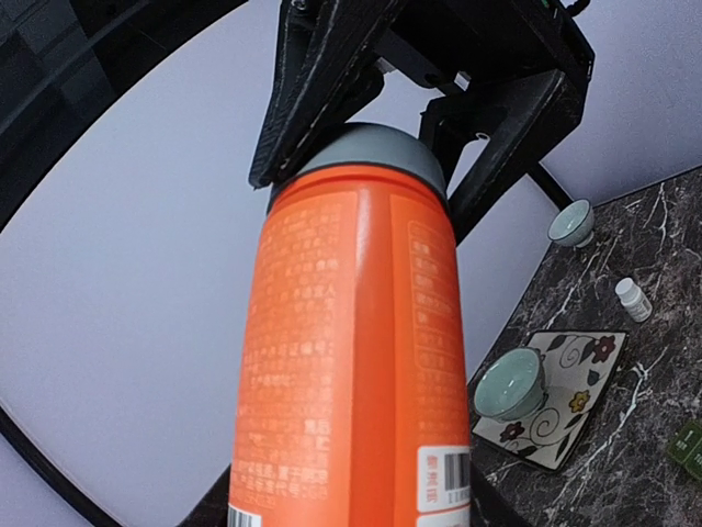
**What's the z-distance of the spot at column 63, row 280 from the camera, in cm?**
Somewhere near 59.1 centimetres.

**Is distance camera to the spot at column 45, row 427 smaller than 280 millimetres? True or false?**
False

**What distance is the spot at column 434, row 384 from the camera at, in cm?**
Roughly 6.6 centimetres.

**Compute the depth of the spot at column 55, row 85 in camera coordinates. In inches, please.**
The camera is 85.9 inches from the spot at column 55, row 85.

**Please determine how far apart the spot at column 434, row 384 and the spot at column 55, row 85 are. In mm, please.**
They're about 3477 millimetres apart.

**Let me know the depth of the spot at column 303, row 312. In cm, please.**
Looks like 6.8 centimetres.

